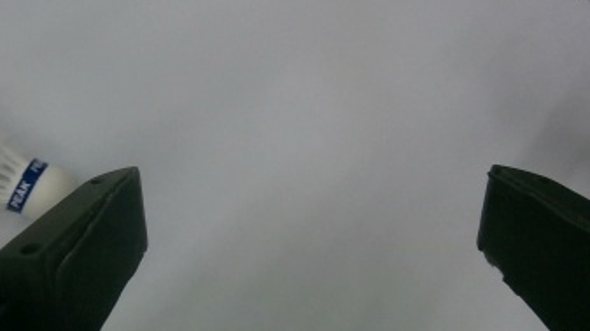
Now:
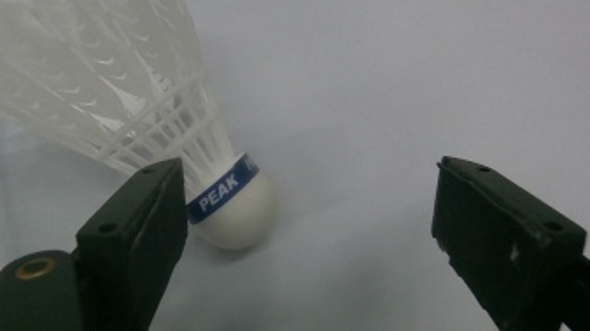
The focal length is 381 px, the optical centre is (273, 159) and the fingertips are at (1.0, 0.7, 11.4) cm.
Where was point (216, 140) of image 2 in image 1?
[13, 160]
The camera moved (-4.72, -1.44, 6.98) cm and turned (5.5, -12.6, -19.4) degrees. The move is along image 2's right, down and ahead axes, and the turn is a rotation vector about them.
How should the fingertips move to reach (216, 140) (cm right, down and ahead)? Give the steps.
In image 1: (13, 160)
Lens distortion: small
Corrected for the turn = (13, 160) rotated by (-5.5, 12.6, 19.4) degrees = (128, 130)
Disparity in x = 128 - 216 = -88 px
Pixels from centre = 128 - 273 = -145 px
Depth = (focal length * move right - pixels from centre * move ahead) / disparity = (381 * (-4.72) - (-145) * 6.98) / (-88) = (-1798.32 - (-1012.1)) / (-88) = -786.22 / (-88) = 8.9 cm
Right of the camera = (x - centre x) * depth / focal length = (216 - 273) * 8.9 / 381 = -1.3 cm
Down from the camera = (y - centre y) * depth / focal length = (140 - 159) * 8.9 / 381 = -0.4 cm
Offset = (right, down, depth) - fingertips = (-1.3, -0.4, 8.9) - (1.0, 0.7, 11.4) = (-2.3, -1.1, -2.5) cm
If I closed now, would that point be between the fingertips? no
